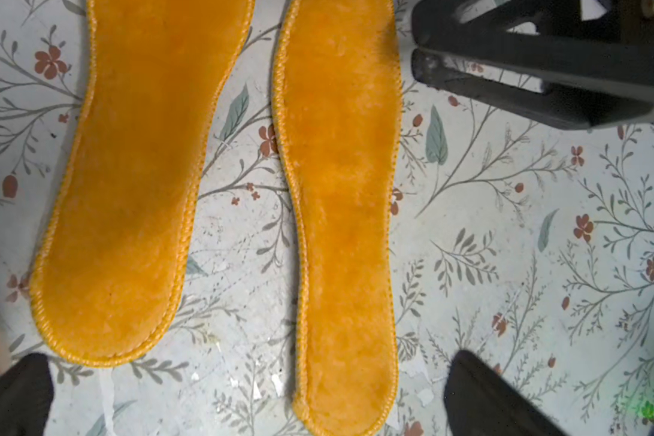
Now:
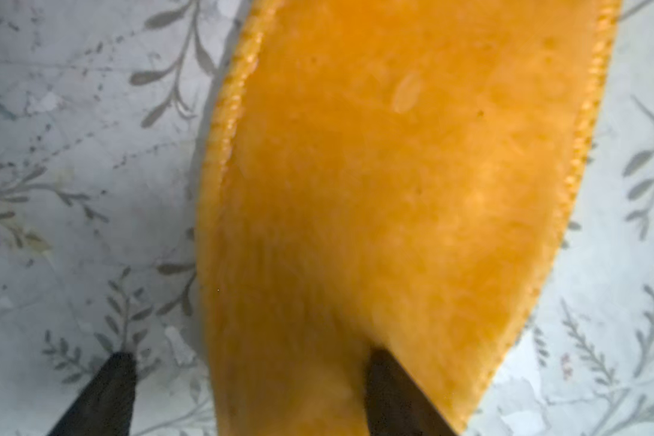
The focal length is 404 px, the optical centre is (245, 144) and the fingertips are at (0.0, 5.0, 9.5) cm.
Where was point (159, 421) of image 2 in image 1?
out of view
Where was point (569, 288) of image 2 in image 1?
[428, 323]
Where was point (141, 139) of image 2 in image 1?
[260, 279]
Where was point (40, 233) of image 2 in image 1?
[215, 333]
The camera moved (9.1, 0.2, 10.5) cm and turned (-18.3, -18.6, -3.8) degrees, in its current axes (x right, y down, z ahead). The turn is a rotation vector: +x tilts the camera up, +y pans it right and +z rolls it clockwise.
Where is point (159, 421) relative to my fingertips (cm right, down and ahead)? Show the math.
Same point in image 1: out of view, so can't triangulate
Depth by eye ≈ 10.0 cm
Right of the camera ≈ -2.1 cm
Down from the camera ≈ 6.4 cm
From the fingertips = (right, down, depth) − fingertips = (-2.1, 6.4, 10.0) − (0.0, 5.0, 9.5) = (-2.1, 1.4, 0.5) cm
Between the fingers? maybe
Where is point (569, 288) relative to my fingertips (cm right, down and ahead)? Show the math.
Same point in image 1: (428, 323)
Lens distortion: small, but non-square pixels can throw off triangulation
Depth by eye ≈ 9.3 cm
Right of the camera ≈ 7.5 cm
Down from the camera ≈ 3.1 cm
From the fingertips = (right, down, depth) − fingertips = (7.5, 3.1, 9.3) − (0.0, 5.0, 9.5) = (7.5, -1.9, -0.2) cm
Between the fingers? no
